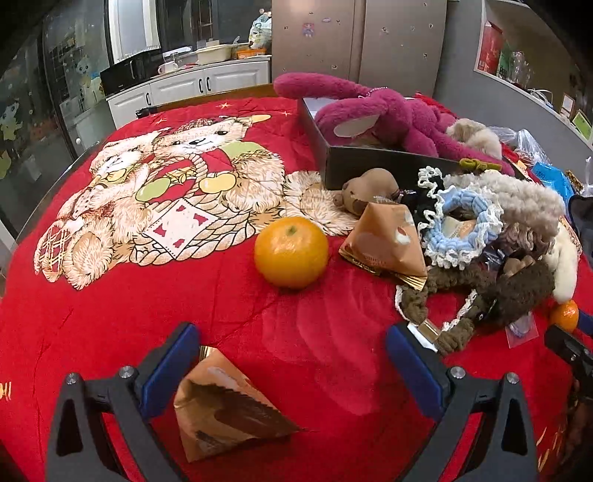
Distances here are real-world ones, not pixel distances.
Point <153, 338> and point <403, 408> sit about 14cm from each other.
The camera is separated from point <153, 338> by 10cm.
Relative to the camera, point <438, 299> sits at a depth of 12cm.
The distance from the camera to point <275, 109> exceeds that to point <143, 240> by 17cm.
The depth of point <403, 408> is 8cm.
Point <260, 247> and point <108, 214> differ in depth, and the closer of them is point <260, 247>.
